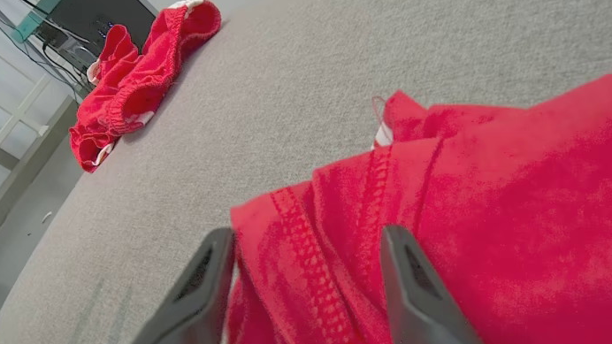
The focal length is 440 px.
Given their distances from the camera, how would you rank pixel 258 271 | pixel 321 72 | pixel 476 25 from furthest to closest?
pixel 321 72
pixel 476 25
pixel 258 271

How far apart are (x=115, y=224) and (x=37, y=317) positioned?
0.102m

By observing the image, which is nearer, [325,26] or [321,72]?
[321,72]

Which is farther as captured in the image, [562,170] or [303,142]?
[303,142]

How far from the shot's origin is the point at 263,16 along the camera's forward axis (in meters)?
0.405

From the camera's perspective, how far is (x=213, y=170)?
0.865ft

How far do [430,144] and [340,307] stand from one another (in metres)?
0.049

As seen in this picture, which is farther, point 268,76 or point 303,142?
point 268,76

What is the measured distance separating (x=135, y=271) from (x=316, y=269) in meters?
0.184

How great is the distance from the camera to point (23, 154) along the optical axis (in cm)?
215.7

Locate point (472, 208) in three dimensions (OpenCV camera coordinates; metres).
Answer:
(0.039, 0.009, 0.103)

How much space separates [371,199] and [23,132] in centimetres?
249.8

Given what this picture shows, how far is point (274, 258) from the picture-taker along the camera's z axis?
0.115m

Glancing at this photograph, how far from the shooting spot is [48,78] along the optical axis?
2183 millimetres

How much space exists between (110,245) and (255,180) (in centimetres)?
14.6

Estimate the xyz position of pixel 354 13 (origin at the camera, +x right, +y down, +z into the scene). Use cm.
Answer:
(2.9, -9.7, 27.5)

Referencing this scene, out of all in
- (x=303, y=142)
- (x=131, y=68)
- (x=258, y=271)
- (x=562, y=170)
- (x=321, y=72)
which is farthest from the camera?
(x=131, y=68)

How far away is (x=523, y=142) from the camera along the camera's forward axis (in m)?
0.099

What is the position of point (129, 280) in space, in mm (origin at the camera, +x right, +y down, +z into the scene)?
(-108, 66, 259)

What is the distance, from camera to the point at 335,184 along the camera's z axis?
0.412ft

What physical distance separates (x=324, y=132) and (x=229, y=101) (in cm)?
12.2

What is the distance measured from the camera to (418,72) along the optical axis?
19.5 cm

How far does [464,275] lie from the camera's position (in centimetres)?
10.3
